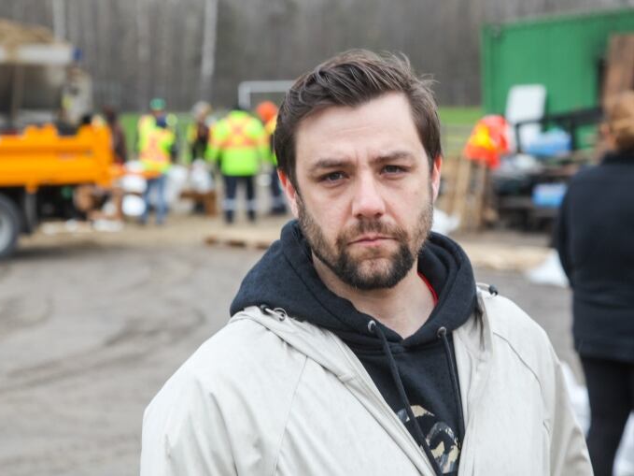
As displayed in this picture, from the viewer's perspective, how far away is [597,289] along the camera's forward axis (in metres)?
4.56

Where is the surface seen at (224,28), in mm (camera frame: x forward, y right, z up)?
(48170, -3934, 8901)

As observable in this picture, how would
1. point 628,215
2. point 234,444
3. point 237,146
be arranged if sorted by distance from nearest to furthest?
point 234,444
point 628,215
point 237,146

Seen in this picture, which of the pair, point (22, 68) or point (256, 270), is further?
point (22, 68)

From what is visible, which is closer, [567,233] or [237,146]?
[567,233]

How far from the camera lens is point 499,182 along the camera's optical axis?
16887 mm

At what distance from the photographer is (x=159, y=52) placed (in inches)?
1874

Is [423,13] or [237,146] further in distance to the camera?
[423,13]

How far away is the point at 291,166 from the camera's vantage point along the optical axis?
2.33 metres

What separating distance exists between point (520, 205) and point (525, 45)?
4.72m

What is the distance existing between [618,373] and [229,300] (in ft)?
23.3

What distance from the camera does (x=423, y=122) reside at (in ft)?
7.61

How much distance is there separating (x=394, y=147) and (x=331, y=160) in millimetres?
131

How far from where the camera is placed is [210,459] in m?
2.01

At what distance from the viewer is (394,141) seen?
224 cm

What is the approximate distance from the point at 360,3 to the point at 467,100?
33.2 ft

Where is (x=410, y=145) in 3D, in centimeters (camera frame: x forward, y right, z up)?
(227, 19, 19)

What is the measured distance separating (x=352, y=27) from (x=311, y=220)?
51136 mm

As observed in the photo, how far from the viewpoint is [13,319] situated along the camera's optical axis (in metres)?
10.4

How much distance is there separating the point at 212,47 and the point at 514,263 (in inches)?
1443

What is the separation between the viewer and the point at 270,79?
46.1m

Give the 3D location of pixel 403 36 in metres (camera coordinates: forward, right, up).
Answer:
(52.52, 4.03, 9.35)

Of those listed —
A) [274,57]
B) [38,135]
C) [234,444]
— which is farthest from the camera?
[274,57]
